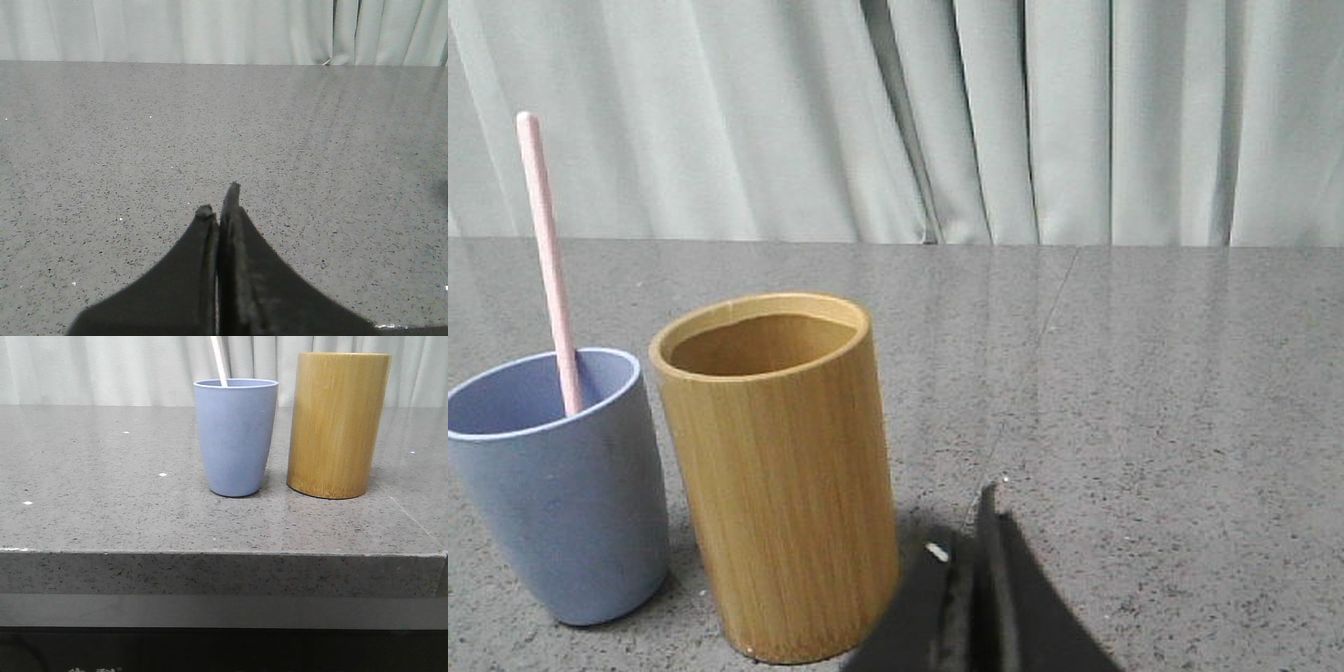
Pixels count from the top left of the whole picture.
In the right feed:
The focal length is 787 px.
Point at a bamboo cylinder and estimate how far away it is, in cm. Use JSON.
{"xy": [778, 472], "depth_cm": 28.1}
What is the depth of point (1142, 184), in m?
0.740
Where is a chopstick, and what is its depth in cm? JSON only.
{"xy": [550, 255], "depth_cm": 35.0}
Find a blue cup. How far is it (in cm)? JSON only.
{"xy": [558, 483], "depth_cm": 30.6}
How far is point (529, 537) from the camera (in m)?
0.318
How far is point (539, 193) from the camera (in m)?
0.351
